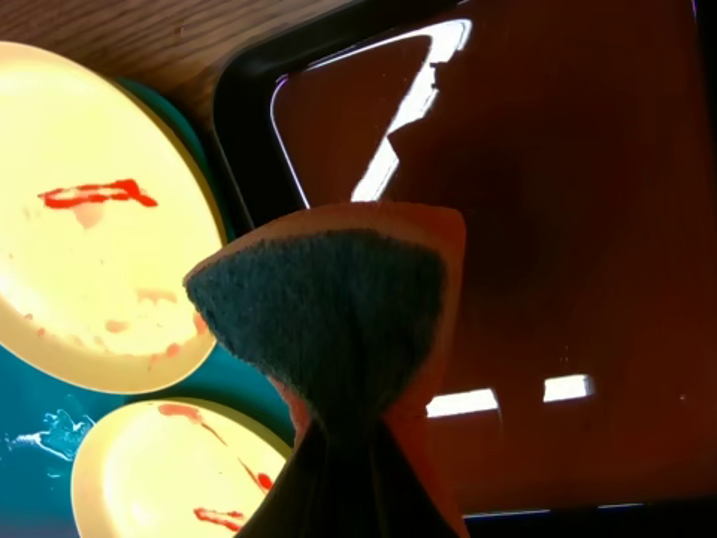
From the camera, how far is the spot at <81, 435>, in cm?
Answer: Roughly 32.2 cm from the viewpoint.
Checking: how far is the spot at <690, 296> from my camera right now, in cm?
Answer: Estimated at 20.9 cm.
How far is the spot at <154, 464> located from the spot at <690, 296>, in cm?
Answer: My estimate is 31.2 cm.
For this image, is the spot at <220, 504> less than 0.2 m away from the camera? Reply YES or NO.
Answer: NO
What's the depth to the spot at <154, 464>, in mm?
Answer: It's roughly 308 mm from the lens.
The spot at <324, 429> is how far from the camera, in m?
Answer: The depth is 0.084 m.
